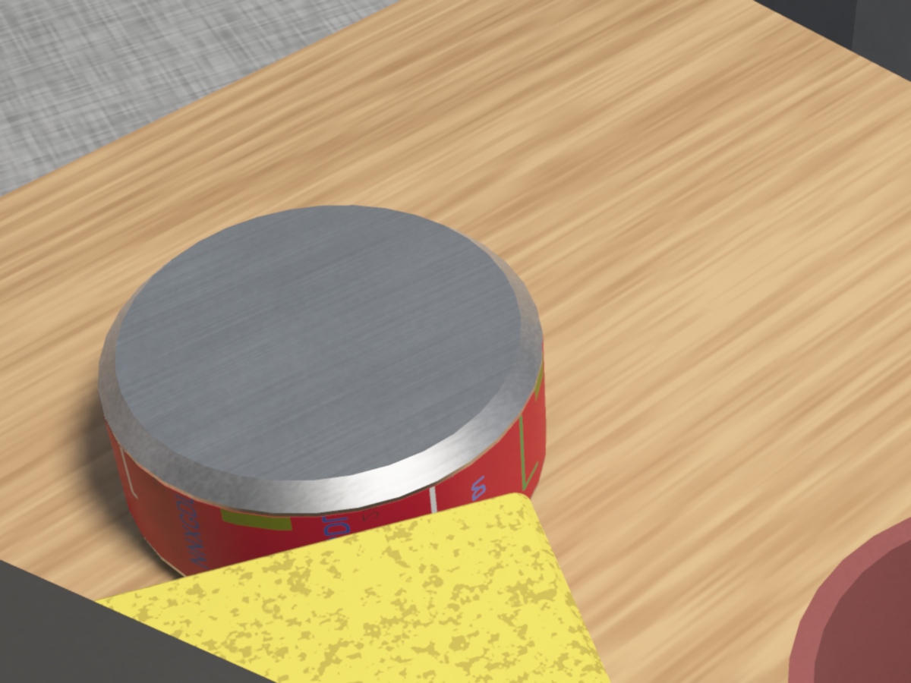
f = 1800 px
Input: How far does the can at [320, 383] lie from the point of view of this shot in cm?
Output: roughly 33.0 cm
Input: Where along the depth axis is the spot at pixel [394, 668], counting from the camera in cm?
Output: roughly 28.4 cm
Input: Estimate how far from the lens the spot at pixel [811, 592] is. Give it in cm.
Output: roughly 33.2 cm
Input: Which is closer to the camera if you compare the spot at pixel [872, 258] and the spot at pixel [508, 656]?
Output: the spot at pixel [508, 656]
